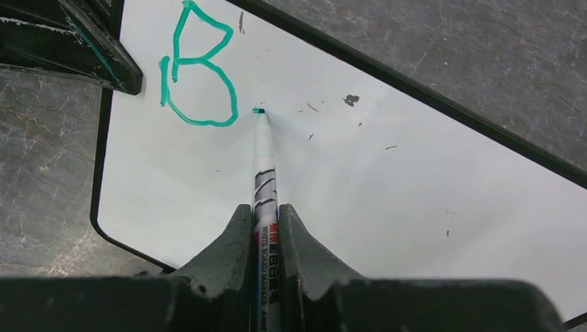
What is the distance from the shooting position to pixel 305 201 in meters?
0.206

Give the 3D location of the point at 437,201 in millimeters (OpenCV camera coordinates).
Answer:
(73, 18, 188)

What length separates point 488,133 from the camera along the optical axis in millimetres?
162

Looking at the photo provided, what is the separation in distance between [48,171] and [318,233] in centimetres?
23.1

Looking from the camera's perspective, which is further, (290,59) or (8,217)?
(8,217)

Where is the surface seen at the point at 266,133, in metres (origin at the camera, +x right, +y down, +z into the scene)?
(-0.013, -0.015, 0.167)

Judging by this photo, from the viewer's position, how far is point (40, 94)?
0.962 feet

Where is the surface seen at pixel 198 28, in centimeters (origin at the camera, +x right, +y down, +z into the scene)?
(-4.2, -6.1, 15.8)

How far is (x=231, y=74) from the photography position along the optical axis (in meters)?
0.168

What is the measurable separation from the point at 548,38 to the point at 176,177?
0.411 meters

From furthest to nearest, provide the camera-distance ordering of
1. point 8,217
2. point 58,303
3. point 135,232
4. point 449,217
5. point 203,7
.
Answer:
point 8,217
point 135,232
point 449,217
point 203,7
point 58,303

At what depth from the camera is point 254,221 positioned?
120 millimetres

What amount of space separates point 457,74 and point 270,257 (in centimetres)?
34.5

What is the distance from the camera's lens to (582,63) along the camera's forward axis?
400 millimetres

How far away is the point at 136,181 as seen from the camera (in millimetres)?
222

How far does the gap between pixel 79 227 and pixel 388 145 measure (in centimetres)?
25.2

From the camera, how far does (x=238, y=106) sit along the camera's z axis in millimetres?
177

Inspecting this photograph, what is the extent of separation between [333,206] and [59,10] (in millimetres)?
163

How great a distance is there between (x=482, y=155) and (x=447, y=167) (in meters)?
0.015

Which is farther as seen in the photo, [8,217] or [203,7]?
[8,217]

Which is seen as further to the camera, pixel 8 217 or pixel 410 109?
pixel 8 217

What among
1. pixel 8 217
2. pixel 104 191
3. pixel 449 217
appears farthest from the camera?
pixel 8 217

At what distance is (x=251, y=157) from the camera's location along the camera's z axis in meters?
0.195
